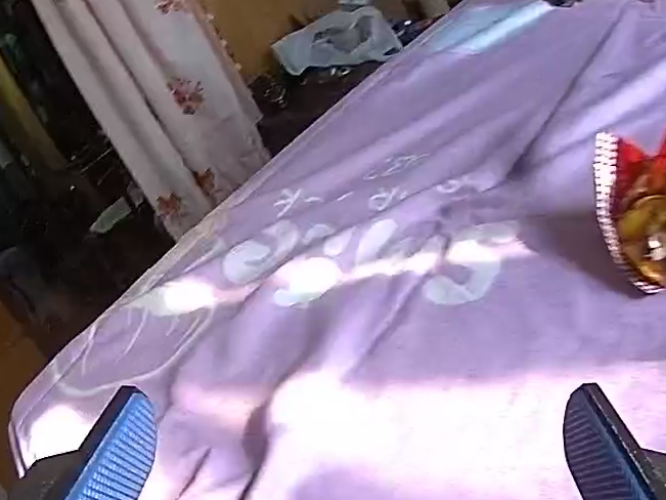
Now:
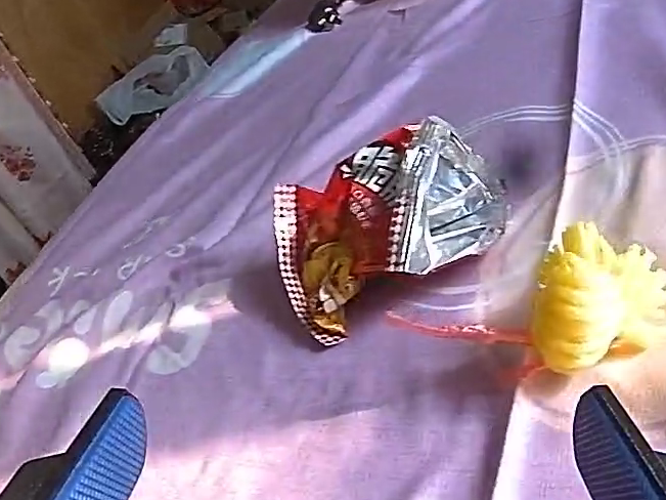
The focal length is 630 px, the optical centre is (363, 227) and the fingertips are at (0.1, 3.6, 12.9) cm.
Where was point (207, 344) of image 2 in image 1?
[499, 281]
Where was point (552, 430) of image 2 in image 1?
out of view
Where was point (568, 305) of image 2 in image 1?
out of view
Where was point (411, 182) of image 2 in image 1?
out of view
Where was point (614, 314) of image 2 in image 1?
out of view
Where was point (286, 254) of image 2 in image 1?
[605, 201]
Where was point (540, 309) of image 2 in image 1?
out of view
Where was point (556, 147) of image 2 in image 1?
out of view
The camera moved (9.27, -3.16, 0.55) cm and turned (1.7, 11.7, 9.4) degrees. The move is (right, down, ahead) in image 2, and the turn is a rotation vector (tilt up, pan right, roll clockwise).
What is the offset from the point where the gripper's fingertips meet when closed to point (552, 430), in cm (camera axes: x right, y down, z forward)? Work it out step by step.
Same point in image 1: out of view, so can't triangulate
Estimated depth ≈ 19.0 cm
Right of the camera ≈ 6.1 cm
Down from the camera ≈ 6.6 cm
From the fingertips = (right, down, depth) - fingertips = (6.1, 6.6, 19.0) - (0.1, 3.6, 12.9) = (6.0, 3.0, 6.1) cm
Between the fingers? no
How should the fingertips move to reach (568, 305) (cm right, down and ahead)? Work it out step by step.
Same point in image 1: out of view, so can't triangulate
Estimated depth ≈ 18.5 cm
Right of the camera ≈ 6.3 cm
Down from the camera ≈ 2.4 cm
From the fingertips = (right, down, depth) - fingertips = (6.3, 2.4, 18.5) - (0.1, 3.6, 12.9) = (6.2, -1.2, 5.6) cm
Between the fingers? no
